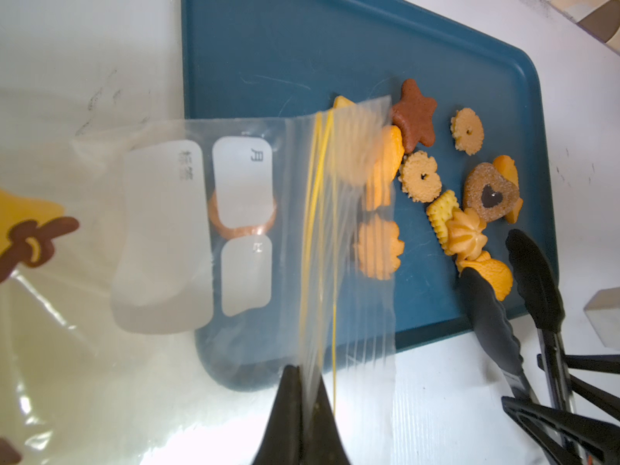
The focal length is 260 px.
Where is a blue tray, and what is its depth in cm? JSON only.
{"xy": [276, 55], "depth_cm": 18.0}
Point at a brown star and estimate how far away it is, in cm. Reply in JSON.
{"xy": [413, 110], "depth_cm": 20.3}
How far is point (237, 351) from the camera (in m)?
0.155
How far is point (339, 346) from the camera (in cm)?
18.4
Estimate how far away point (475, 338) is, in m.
0.246
